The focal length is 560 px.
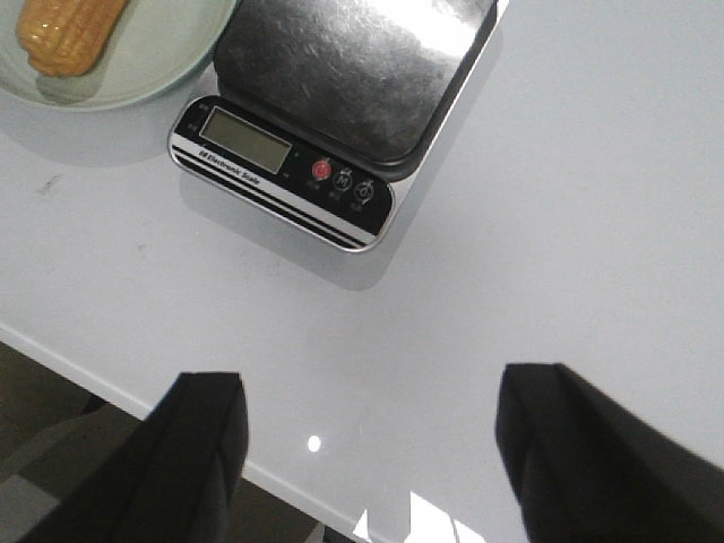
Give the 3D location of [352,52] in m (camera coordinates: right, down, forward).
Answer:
(-0.004, -0.122, 0.331)

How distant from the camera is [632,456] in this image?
81mm

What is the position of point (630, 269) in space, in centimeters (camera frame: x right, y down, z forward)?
(16.7, 0.7, 34.5)

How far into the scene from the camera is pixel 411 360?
13.41 inches

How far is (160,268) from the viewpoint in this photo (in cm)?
35.5

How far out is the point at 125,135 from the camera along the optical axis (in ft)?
1.21

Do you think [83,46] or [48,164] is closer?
[83,46]

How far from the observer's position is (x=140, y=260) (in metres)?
0.36

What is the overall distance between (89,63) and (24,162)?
0.259ft

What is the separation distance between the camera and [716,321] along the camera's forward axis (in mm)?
338

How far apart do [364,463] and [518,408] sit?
0.821ft

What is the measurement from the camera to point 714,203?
350 mm

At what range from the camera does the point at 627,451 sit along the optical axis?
8.2cm

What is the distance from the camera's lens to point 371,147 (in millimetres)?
322

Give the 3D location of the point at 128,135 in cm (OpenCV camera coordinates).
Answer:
(-15.2, -8.1, 37.0)

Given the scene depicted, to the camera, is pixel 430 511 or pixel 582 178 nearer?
pixel 430 511

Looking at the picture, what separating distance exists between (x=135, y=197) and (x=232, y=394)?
29.5 centimetres

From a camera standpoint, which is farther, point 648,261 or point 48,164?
point 48,164

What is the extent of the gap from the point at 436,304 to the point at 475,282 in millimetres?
28

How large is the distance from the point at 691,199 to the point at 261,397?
0.29 metres

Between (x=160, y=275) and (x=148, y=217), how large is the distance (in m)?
0.04
